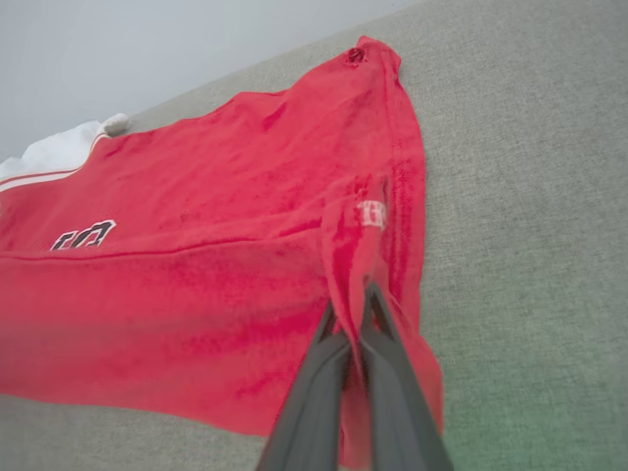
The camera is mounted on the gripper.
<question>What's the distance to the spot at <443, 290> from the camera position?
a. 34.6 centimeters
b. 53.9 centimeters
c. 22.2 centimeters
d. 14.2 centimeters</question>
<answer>d. 14.2 centimeters</answer>
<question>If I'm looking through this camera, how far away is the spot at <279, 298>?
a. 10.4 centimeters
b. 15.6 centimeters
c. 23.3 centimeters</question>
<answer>b. 15.6 centimeters</answer>
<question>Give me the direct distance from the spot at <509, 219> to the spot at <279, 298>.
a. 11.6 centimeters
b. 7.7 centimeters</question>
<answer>a. 11.6 centimeters</answer>
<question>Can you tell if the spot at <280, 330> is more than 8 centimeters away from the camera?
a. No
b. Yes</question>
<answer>b. Yes</answer>
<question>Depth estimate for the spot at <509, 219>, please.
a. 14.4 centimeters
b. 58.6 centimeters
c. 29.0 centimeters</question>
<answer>a. 14.4 centimeters</answer>
